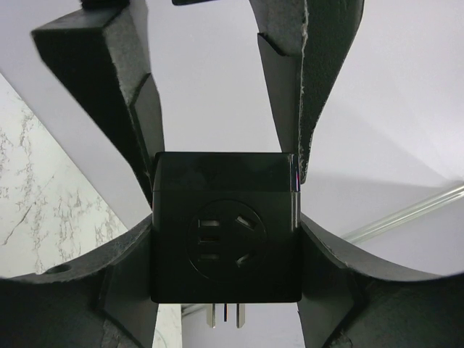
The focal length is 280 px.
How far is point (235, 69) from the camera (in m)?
0.58
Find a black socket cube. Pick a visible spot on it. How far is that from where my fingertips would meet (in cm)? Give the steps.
Where the fingertips would meet: at (227, 214), depth ≈ 14.9 cm
Black socket cube: at (226, 208), depth ≈ 10.8 cm
Ahead = object depth - fingertip depth = 10.8 - 14.9 = -4.1 cm
Right of the fingertips ≈ 0.0 cm
Down from the fingertips ≈ -0.8 cm
Straight-line distance = √(ahead² + right² + down²) = √((-4.1)² + 0.0² + (-0.8)²) = 4.2 cm
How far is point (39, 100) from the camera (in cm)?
54.4
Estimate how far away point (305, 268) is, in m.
0.11
